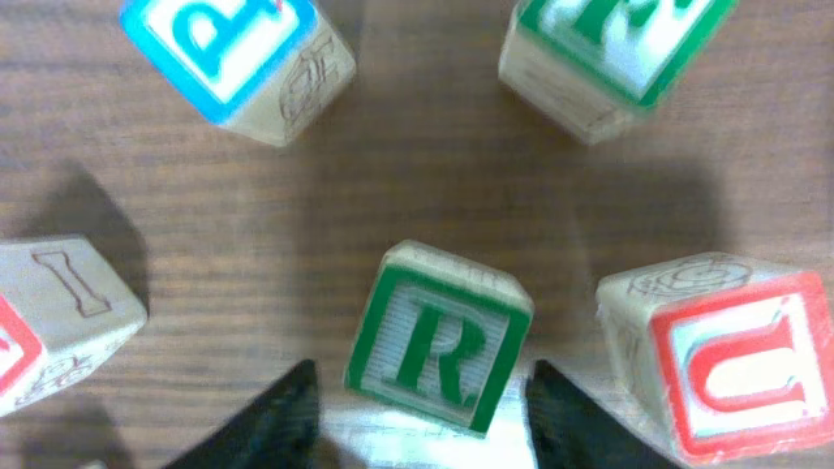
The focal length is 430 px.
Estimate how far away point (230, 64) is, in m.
0.080
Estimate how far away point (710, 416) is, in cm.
7.7
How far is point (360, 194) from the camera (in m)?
0.111
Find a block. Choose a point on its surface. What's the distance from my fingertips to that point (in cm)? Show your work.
Where the fingertips would meet: pixel (415, 384), depth ~ 9.5 cm
Block: pixel (445, 326), depth ~ 8.2 cm
Ahead = object depth - fingertip depth = 8.2 - 9.5 = -1.3 cm
Right of the fingertips ~ 0.6 cm
Down from the fingertips ~ -1.6 cm
Straight-line distance = sqrt(ahead**2 + right**2 + down**2) = sqrt((-1.3)**2 + 0.6**2 + (-1.6)**2) = 2.1 cm
